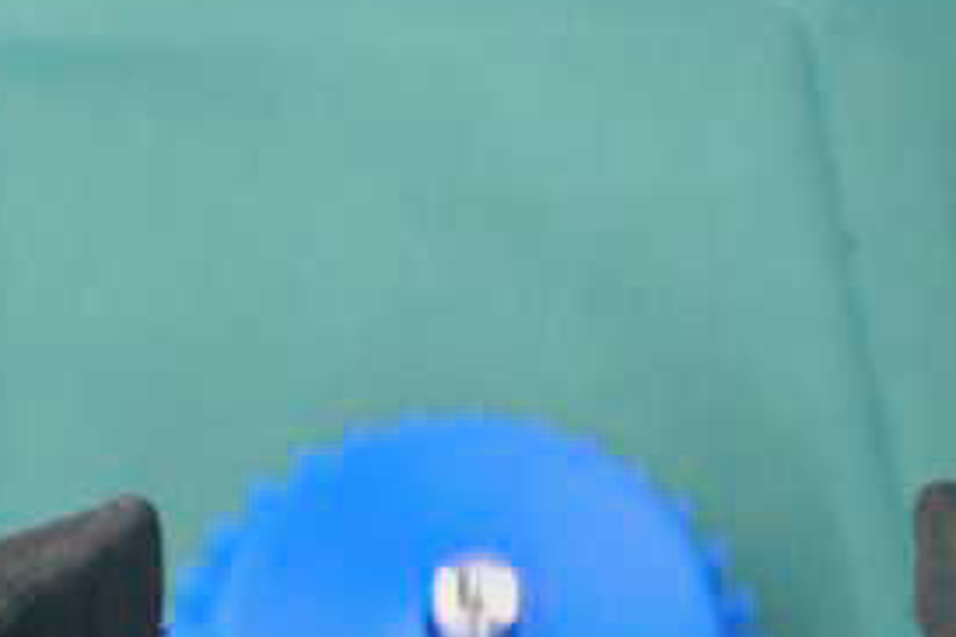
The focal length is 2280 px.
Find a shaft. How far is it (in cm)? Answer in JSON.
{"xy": [470, 596], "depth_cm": 32.1}
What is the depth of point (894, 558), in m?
0.376
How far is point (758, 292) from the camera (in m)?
0.402
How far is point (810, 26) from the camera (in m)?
0.435
